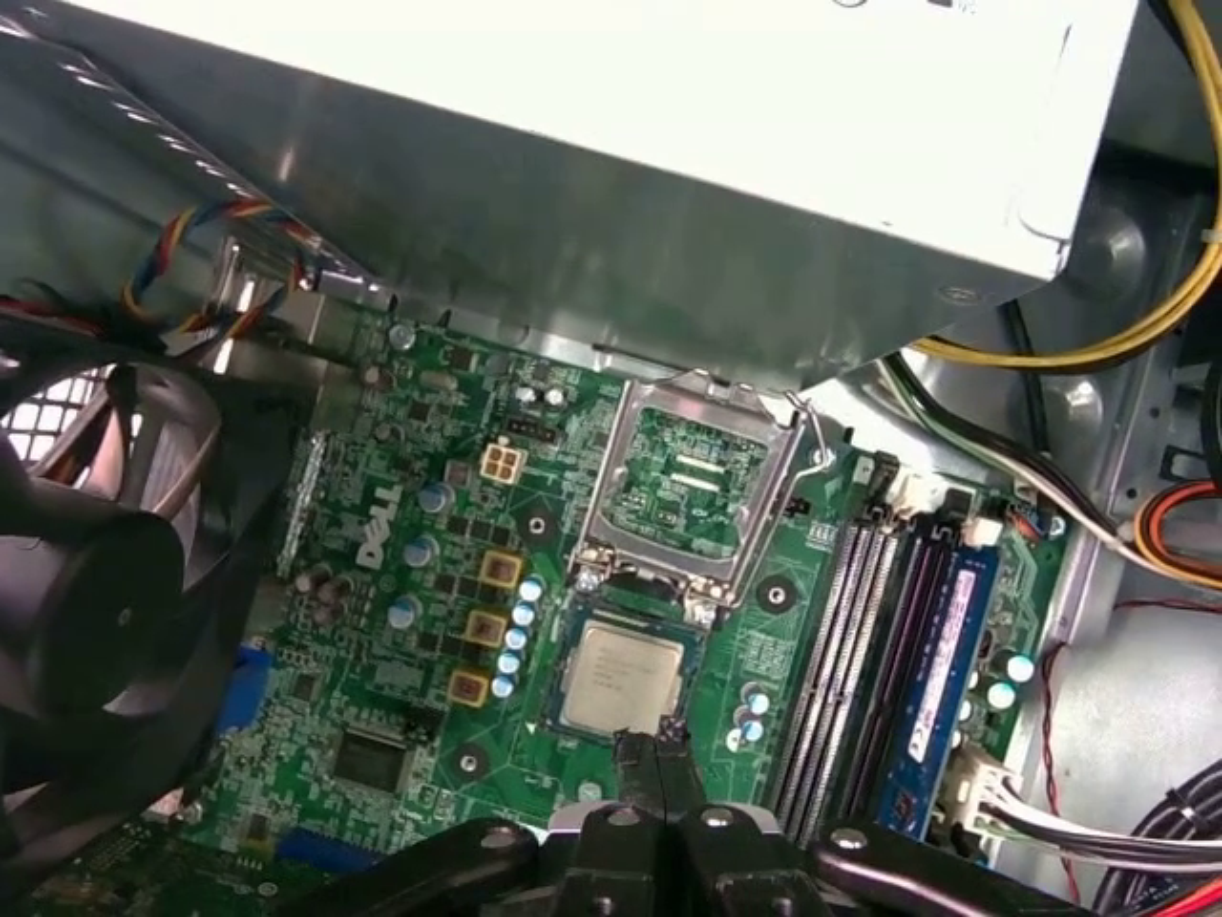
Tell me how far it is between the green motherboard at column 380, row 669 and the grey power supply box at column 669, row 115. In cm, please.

roughly 19.1 centimetres

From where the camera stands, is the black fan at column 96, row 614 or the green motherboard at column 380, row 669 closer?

The black fan, it seems.

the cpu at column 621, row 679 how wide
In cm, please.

My estimate is 3.3 centimetres.

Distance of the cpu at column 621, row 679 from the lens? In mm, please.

Roughly 222 millimetres from the viewpoint.

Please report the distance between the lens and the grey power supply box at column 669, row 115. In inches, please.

Roughly 3.4 inches.

